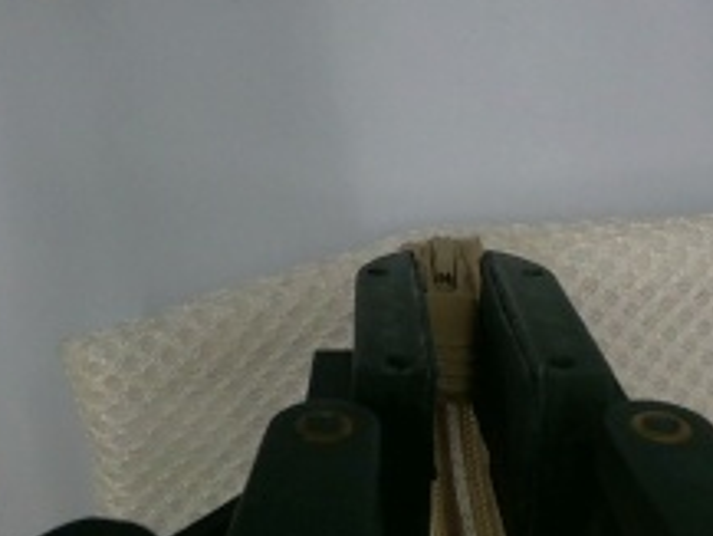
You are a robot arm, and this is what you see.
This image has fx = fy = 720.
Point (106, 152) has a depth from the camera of 15 centimeters.
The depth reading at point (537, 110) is 14 centimeters.
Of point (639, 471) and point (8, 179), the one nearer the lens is point (639, 471).
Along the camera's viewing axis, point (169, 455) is 14 centimeters out.
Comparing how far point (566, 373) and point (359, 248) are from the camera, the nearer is point (566, 373).
